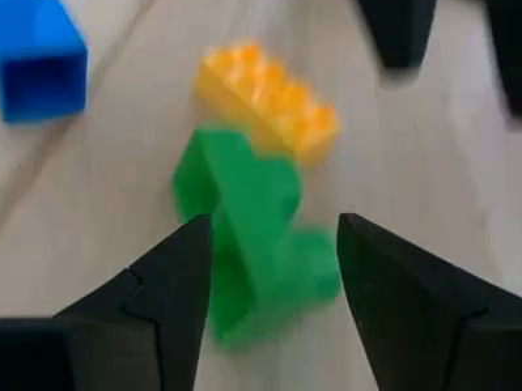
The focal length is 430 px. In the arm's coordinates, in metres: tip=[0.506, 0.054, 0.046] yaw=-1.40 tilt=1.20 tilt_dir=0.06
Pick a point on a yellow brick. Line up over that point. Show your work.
Yellow brick: at (264, 98)
Where the gripper would land: (260, 253)
Offset right in the image ≈ 0.007 m
Offset up in the image ≈ 0.081 m
Image right, in the arm's axes = (cos(yaw), sin(yaw)) = (cos(-1.40), sin(-1.40)) = (0.170, -0.985)
Image up, in the arm's axes = (-sin(yaw), cos(yaw)) = (0.985, 0.170)
Move = offset right × image right + offset up × image up = 0.007 × (0.170, -0.985) + 0.081 × (0.985, 0.170) = (0.081, 0.007) m
New position = tip + move = (0.506, 0.054) + (0.081, 0.007) = (0.587, 0.061) m
Distance to move = √(0.081² + 0.007²) = 0.081 m
Lined up to begin with (within 0.02 m)? 0.081 ≥ 0.02, so no
